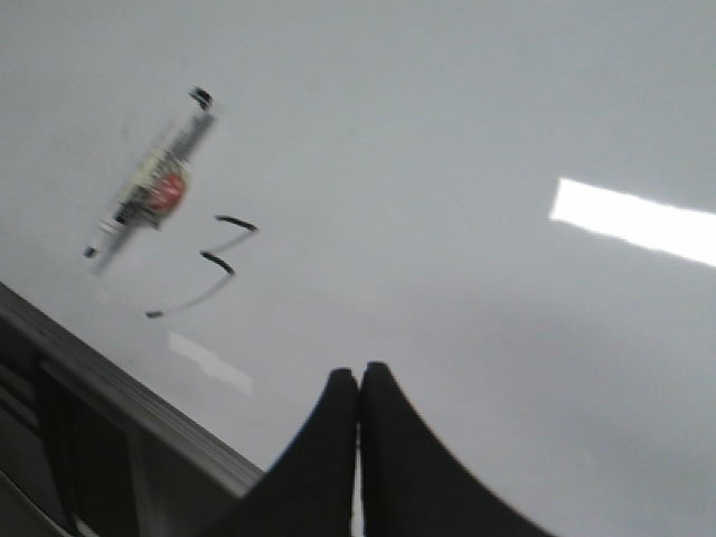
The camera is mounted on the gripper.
Question: Range to pixel column 297, row 279? Round it.
Answer: Approximately 33 centimeters.

Question: Say the depth of pixel column 630, row 378. Round it.
Answer: Approximately 26 centimeters.

Question: Less than 30 centimeters between the lens and pixel column 20, row 392? (yes/no)
Answer: No.

Question: In this picture, how far from the camera is pixel column 347, row 425? Round it.
Answer: Approximately 9 centimeters.

Question: Which is at less depth: pixel column 314, row 505 or pixel column 501, row 73?
Answer: Pixel column 314, row 505.

Question: Could you tell me how far apart pixel column 501, row 73 and pixel column 297, row 279 really are? Round it.
Answer: Approximately 18 centimeters.

Question: In this image, is pixel column 197, row 371 over 14 centimeters away from the camera? (yes/no)
Answer: Yes.

Question: Quick check: how far is pixel column 197, row 371 from pixel column 314, row 505? Round it.
Answer: Approximately 29 centimeters.

